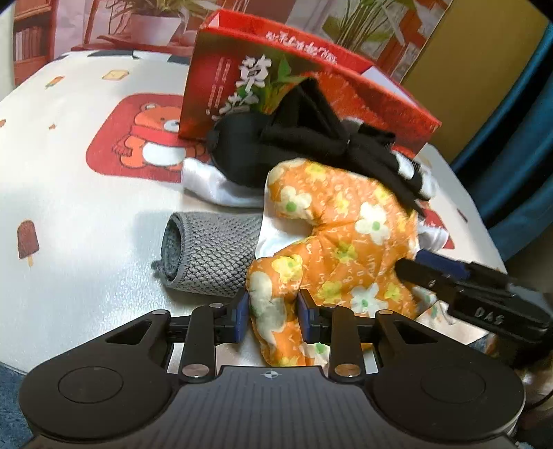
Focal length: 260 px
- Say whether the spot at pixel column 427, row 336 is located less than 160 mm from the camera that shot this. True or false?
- True
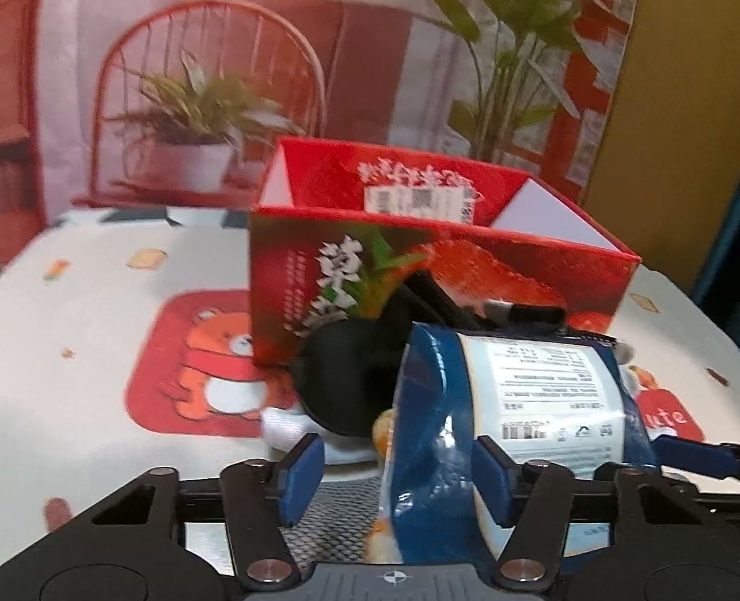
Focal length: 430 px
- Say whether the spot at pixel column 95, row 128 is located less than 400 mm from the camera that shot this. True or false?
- False
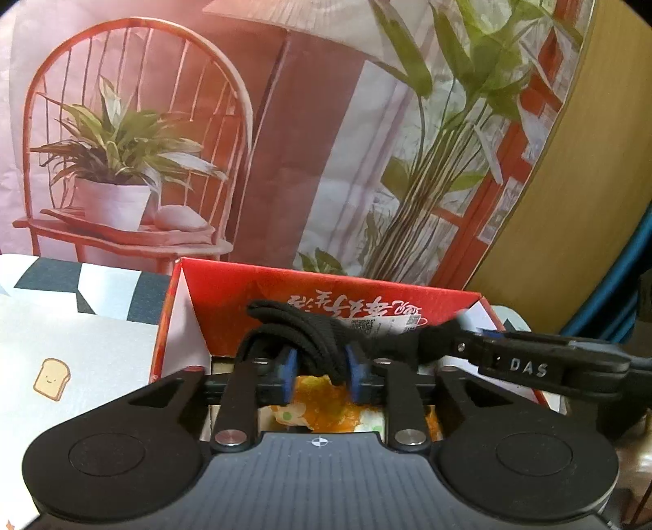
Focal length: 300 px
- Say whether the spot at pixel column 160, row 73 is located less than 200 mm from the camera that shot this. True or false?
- False
